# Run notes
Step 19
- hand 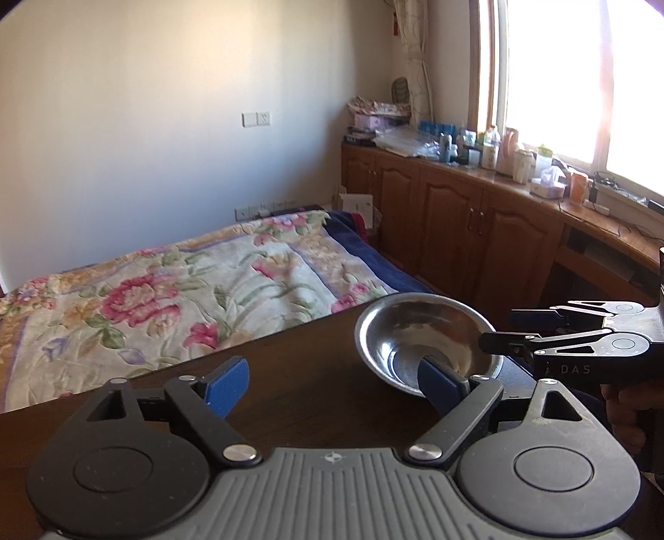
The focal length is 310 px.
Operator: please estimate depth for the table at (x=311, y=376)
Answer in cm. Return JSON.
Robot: {"answer_cm": 26.1}
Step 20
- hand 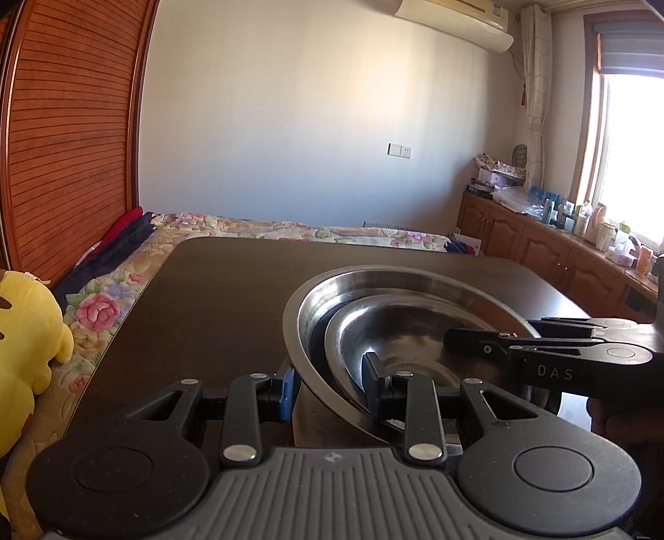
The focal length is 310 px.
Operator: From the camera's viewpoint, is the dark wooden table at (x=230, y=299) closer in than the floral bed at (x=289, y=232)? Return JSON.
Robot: {"answer": true}
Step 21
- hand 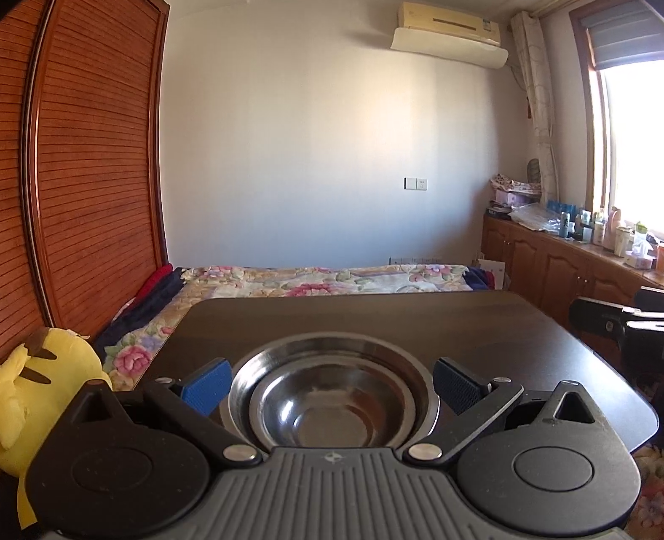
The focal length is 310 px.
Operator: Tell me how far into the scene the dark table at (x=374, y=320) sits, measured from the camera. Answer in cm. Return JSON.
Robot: {"answer_cm": 50.3}
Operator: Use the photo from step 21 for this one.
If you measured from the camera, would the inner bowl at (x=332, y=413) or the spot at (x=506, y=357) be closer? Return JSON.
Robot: {"answer": "inner bowl at (x=332, y=413)"}
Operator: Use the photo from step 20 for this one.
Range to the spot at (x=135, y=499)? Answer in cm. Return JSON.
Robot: {"answer_cm": 3.8}
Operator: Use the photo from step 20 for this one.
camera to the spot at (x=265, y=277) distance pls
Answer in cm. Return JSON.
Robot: {"answer_cm": 38.5}
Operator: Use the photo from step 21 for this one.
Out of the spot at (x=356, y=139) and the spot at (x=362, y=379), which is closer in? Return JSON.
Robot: {"answer": "spot at (x=362, y=379)"}
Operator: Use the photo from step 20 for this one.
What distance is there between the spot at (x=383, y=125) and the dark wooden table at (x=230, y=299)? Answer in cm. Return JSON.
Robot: {"answer_cm": 199.1}
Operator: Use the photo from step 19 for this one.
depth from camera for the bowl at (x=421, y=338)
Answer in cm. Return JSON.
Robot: {"answer_cm": 28.5}
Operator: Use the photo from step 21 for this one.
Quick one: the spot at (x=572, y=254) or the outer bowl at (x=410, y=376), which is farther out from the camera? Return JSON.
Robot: {"answer": "spot at (x=572, y=254)"}
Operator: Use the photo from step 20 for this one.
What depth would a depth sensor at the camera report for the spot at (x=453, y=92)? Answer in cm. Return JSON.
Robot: {"answer_cm": 190.3}
